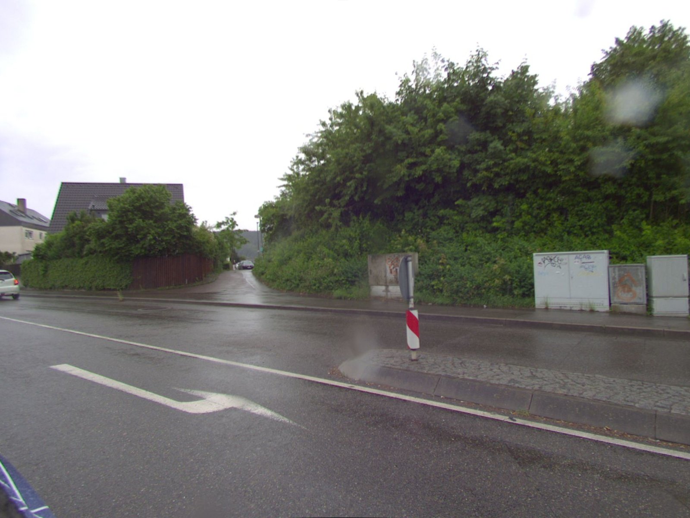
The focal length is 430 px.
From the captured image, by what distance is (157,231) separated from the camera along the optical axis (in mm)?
21930

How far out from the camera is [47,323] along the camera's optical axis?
476 inches

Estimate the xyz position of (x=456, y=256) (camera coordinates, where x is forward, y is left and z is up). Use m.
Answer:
(14.37, -3.72, 0.09)

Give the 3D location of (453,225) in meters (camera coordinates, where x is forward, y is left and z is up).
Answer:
(16.32, -4.13, 1.23)

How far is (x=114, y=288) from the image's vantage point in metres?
23.1

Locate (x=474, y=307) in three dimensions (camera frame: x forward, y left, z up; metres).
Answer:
(12.84, -3.86, -1.39)

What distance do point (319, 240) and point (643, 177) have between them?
1300 cm

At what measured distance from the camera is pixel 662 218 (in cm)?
1409

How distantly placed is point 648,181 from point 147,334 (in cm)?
1498

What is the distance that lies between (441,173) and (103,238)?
18.5m

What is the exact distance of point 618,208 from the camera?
46.5 feet

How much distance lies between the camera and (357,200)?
57.2 feet

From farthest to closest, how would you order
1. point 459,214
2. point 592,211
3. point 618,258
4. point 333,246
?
point 333,246 > point 459,214 > point 592,211 > point 618,258

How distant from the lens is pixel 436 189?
60.0 ft

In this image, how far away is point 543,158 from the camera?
14093mm

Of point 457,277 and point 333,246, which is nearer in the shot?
point 457,277

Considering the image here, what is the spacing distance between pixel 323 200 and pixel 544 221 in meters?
9.59

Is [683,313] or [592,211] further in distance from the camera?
[592,211]

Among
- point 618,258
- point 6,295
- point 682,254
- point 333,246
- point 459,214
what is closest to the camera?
point 682,254

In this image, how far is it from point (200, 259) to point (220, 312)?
1198 centimetres

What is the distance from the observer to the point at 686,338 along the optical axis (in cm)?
815

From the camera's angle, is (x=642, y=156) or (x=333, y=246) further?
(x=333, y=246)

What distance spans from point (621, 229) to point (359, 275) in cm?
875
